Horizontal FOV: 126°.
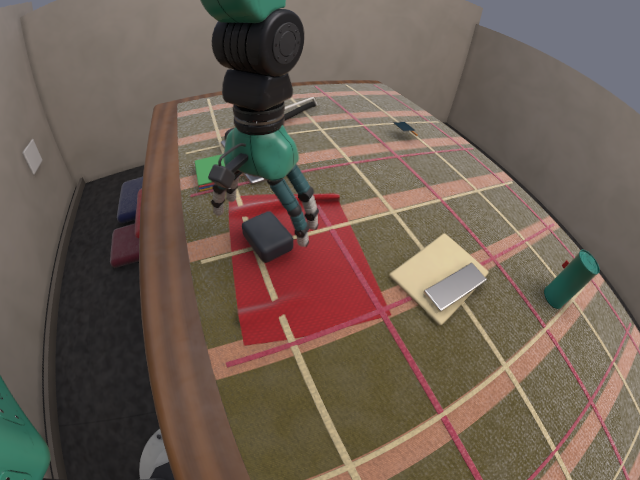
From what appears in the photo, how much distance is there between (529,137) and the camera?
2.012 meters

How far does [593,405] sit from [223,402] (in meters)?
0.623

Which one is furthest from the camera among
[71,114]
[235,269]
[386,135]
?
[71,114]

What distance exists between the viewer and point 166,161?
0.638m

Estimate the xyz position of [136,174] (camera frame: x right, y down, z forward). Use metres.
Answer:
(-1.367, -0.488, 1.830)

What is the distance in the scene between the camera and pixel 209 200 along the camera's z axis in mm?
550

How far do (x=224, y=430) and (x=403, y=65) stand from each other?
273.5cm

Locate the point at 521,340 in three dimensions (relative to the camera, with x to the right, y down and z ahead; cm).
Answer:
(34.4, 17.2, 39.3)

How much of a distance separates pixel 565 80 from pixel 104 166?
368.8 centimetres

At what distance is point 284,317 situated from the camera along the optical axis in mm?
400

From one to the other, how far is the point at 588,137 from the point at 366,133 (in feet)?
6.996

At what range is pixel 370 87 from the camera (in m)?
1.104

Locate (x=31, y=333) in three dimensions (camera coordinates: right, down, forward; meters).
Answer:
(-1.399, 0.453, 0.856)

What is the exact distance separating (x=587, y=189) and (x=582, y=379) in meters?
2.204

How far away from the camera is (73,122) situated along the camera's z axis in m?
1.386

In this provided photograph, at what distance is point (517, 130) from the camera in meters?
2.107

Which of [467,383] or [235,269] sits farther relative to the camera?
[235,269]

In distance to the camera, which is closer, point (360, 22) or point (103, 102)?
point (103, 102)

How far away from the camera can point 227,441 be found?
28.0 centimetres

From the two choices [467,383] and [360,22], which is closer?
[467,383]

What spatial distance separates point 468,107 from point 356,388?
10.180 feet

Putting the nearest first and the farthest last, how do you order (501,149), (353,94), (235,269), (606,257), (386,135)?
1. (235,269)
2. (386,135)
3. (353,94)
4. (606,257)
5. (501,149)

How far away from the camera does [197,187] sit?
574mm
